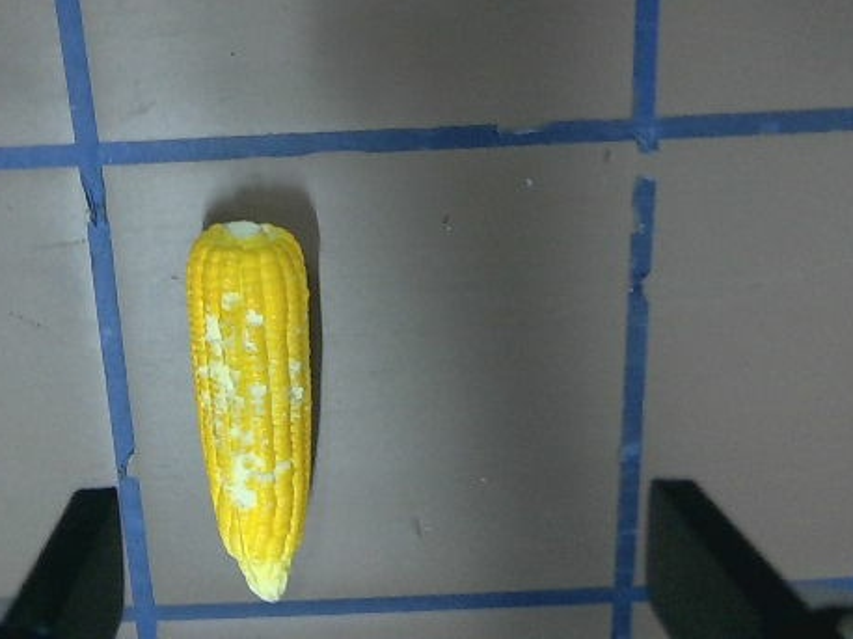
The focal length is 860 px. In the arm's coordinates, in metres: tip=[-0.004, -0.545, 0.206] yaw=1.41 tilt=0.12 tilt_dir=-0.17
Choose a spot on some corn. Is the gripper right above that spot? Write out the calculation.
Corn: pixel (244, 274)
Where the gripper would land: (341, 205)
Gap right in the image ≈ -0.040 m
Gap up in the image ≈ -0.015 m
Image right, in the arm's axes = (cos(yaw), sin(yaw)) = (cos(1.41), sin(1.41)) = (0.160, 0.987)
Image up, in the arm's axes = (-sin(yaw), cos(yaw)) = (-0.987, 0.160)
Move = gap right · image right + gap up · image up = -0.040 · (0.160, 0.987) + (-0.015) · (-0.987, 0.160) = (0.008, -0.042) m
Target = tip + move = (-0.004, -0.545) + (0.008, -0.042) = (0.004, -0.587) m
Distance to move = √(0.008² + (-0.042)²) = 0.043 m
Lined up (within 0.02 m)? 0.043 ≥ 0.02, so no
